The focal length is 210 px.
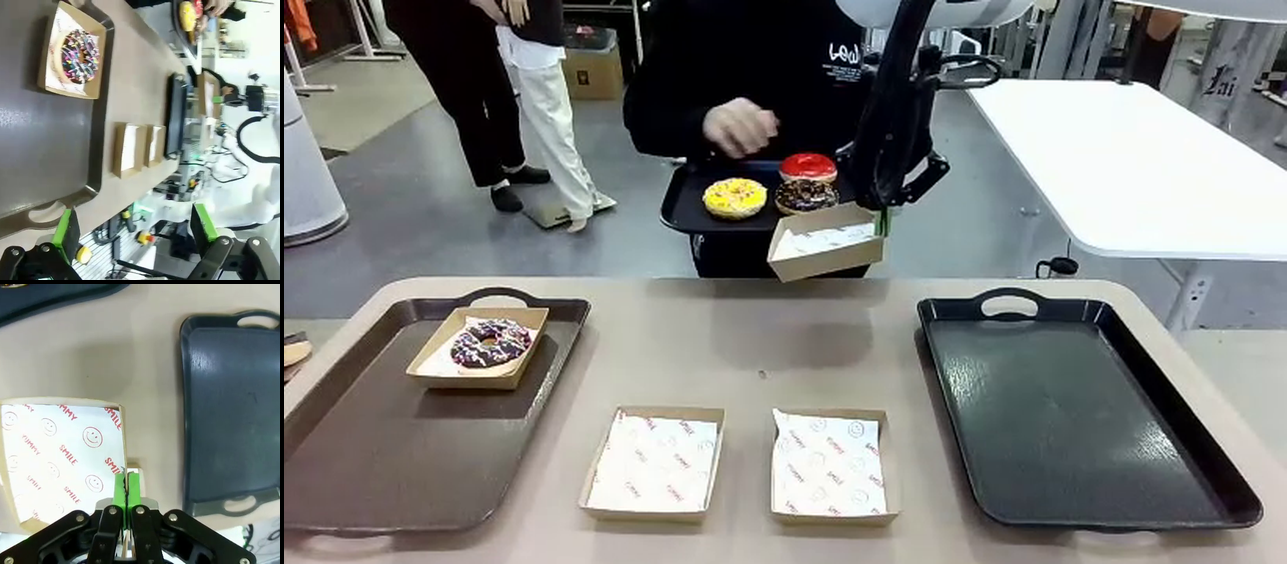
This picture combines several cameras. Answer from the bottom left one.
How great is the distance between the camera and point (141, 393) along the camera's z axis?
13.41 inches

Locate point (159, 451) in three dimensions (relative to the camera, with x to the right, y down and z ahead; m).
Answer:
(0.036, 0.051, 0.384)

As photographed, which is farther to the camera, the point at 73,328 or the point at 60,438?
the point at 73,328

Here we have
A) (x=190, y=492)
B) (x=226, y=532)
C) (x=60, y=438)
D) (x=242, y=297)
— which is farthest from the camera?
(x=226, y=532)

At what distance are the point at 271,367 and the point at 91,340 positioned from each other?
31.1 centimetres

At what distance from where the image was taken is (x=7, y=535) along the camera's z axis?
0.630m

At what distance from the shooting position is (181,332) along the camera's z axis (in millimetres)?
274

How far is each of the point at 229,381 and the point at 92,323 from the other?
237mm

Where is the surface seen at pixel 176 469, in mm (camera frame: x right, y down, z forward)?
(73, 88, 401)

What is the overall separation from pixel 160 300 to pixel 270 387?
0.799ft

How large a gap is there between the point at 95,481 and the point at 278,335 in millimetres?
375

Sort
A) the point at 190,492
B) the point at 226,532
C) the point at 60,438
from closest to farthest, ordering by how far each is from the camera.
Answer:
the point at 60,438 < the point at 190,492 < the point at 226,532

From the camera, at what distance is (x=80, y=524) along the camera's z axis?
94mm

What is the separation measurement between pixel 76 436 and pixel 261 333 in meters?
0.334

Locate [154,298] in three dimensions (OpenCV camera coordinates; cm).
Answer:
(2.5, -18.9, 28.1)

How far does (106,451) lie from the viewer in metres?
0.164

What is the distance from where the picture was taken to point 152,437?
37.2 cm

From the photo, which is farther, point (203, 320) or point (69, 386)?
point (69, 386)

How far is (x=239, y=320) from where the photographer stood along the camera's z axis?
0.287m

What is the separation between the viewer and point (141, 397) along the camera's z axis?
34.3 centimetres

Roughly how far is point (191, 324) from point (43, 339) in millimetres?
232

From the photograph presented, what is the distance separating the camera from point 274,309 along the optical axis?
0.920ft
